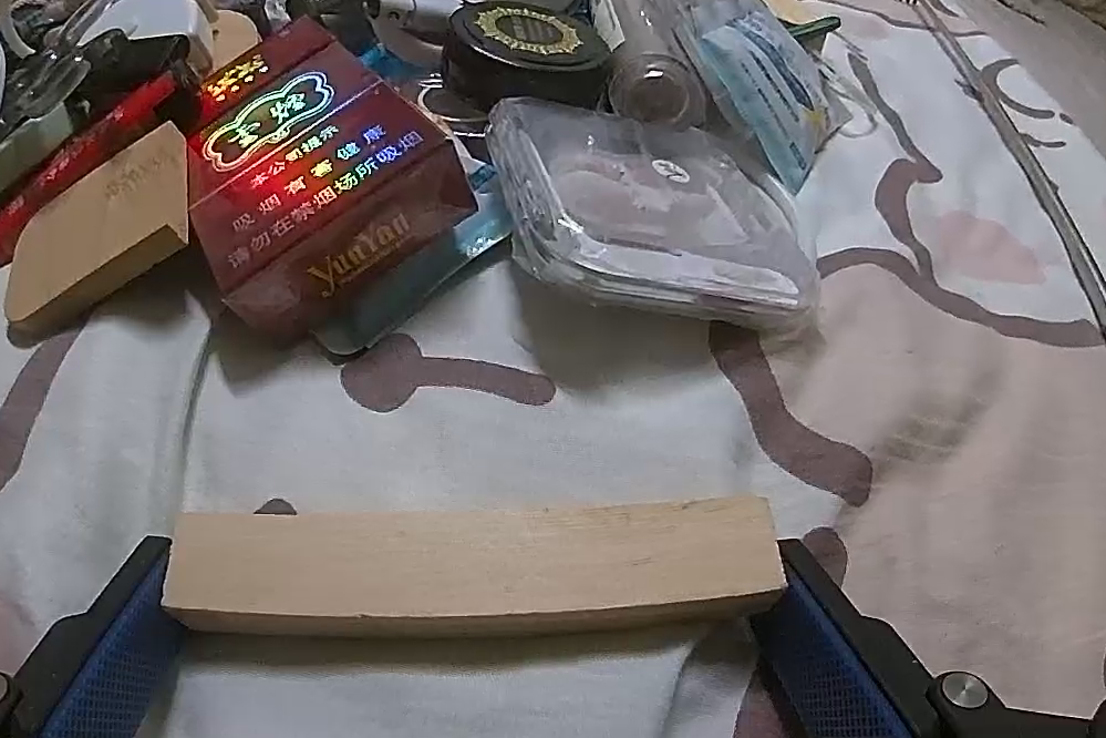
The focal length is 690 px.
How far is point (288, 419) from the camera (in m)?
0.127
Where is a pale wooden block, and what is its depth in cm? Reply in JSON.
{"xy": [476, 563], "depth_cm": 9.8}
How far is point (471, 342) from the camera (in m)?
0.140
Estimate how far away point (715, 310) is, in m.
0.133
